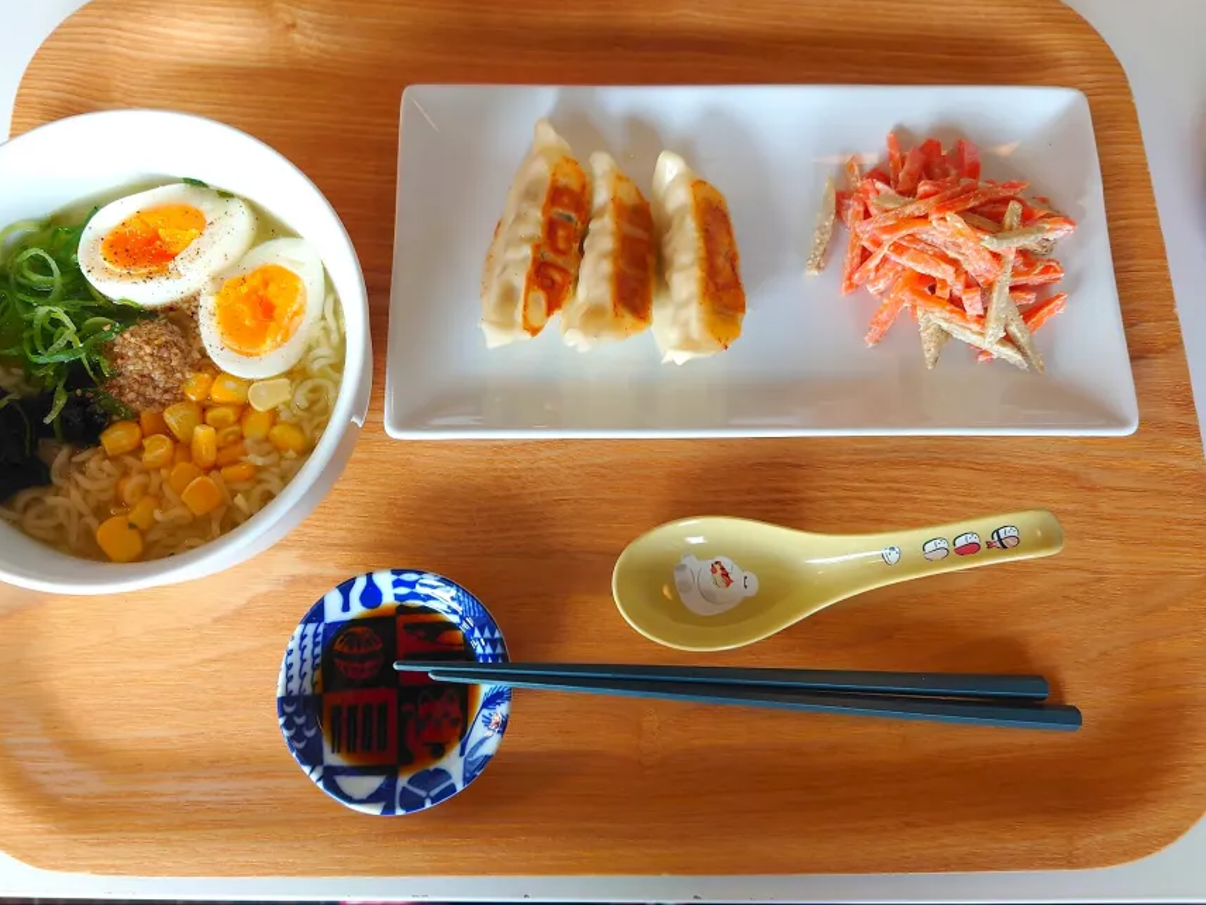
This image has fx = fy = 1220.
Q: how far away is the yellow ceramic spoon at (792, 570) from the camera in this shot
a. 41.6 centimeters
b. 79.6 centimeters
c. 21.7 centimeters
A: a
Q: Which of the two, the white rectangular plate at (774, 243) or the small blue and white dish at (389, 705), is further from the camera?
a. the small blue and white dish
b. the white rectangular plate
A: b
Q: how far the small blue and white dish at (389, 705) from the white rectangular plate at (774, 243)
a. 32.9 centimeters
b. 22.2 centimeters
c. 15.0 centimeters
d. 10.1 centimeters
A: b
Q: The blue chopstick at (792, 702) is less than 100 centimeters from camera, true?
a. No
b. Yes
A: b
